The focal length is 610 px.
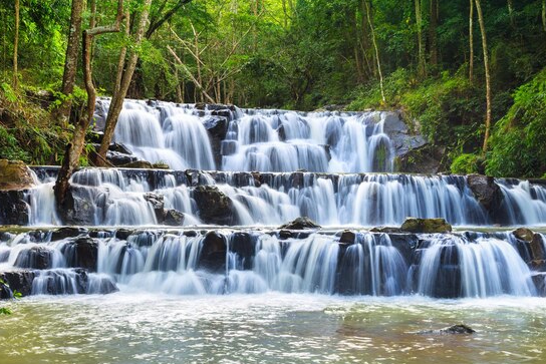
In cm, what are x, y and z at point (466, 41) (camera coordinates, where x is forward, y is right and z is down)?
(2407, 753, -548)

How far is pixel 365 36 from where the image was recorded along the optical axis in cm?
3009

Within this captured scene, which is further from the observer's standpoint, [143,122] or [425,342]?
[143,122]

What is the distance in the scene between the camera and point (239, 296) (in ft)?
31.0

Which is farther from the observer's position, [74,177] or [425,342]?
[74,177]

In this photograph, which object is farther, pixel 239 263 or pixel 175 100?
pixel 175 100

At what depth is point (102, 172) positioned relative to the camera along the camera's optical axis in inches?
553

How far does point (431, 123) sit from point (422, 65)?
13.9ft

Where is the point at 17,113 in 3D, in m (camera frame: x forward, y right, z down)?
(15.08, -6.36, -1.70)

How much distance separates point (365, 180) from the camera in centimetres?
1547

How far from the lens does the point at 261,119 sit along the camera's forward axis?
22198mm

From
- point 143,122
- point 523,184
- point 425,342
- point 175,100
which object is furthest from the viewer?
point 175,100

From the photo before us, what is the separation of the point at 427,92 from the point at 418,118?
4.80 ft

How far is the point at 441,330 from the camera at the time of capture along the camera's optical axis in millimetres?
6539

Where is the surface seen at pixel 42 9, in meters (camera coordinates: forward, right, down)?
(13.56, -5.16, -3.87)

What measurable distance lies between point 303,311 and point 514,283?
396 centimetres

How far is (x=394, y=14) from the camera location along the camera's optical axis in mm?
29395

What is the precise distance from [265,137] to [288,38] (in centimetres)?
1255

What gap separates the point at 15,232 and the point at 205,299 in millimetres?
3664

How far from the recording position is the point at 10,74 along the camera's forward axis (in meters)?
15.6

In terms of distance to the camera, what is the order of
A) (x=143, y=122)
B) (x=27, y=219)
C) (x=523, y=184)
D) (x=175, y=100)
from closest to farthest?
1. (x=27, y=219)
2. (x=523, y=184)
3. (x=143, y=122)
4. (x=175, y=100)

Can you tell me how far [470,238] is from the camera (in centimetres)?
1044

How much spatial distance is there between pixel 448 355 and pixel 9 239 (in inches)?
290
